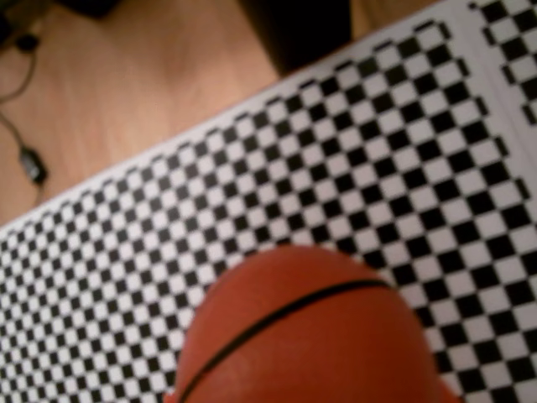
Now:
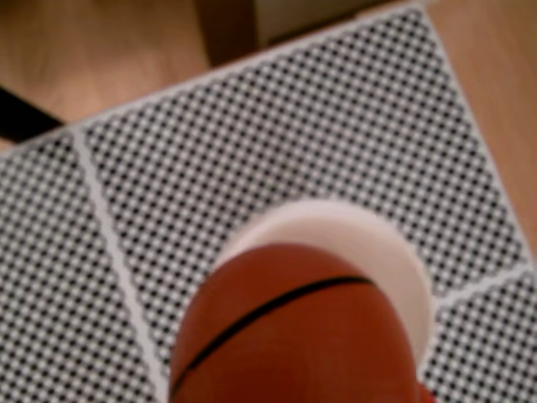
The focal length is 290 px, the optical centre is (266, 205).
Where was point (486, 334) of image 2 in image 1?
out of view
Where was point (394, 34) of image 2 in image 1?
out of view
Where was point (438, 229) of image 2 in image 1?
out of view
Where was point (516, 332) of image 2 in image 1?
out of view
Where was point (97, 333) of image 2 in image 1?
out of view
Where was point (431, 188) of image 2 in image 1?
out of view
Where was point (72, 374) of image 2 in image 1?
out of view
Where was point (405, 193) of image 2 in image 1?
out of view
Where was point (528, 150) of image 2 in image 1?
out of view
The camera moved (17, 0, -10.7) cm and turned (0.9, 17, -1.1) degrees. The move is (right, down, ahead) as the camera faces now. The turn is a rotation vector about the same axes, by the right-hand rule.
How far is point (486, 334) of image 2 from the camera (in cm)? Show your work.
Match in image 1: out of view, so can't triangulate
Depth by eye ~ 21.5 cm
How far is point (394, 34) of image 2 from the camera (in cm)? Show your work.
Match in image 1: out of view, so can't triangulate
Depth by eye ~ 22.2 cm
